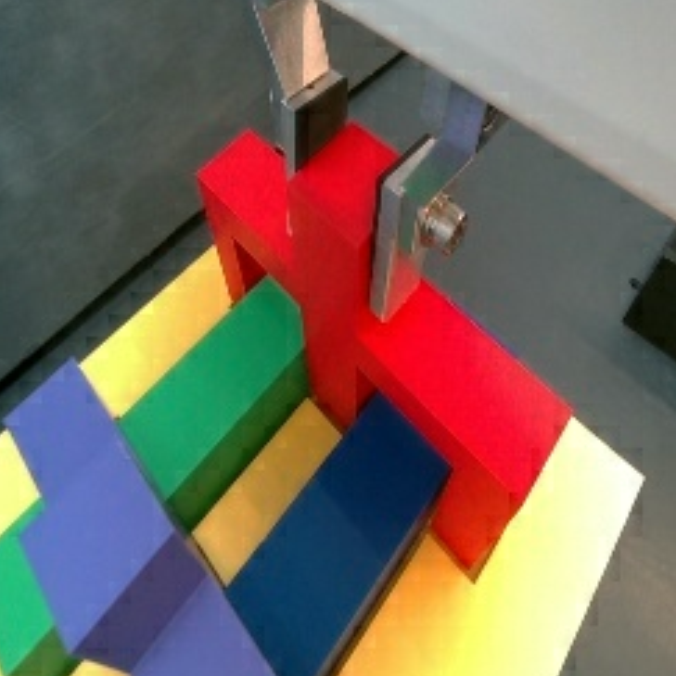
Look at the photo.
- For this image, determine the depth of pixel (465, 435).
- 134 mm
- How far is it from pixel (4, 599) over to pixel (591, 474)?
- 234 mm
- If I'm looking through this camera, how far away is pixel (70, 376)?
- 169 mm
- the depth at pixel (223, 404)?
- 180 mm
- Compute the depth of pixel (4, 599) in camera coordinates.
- 146 mm
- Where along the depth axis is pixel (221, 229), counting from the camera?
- 198 mm
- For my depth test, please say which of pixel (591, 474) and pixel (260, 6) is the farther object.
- pixel (591, 474)
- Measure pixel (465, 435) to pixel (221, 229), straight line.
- 127 mm
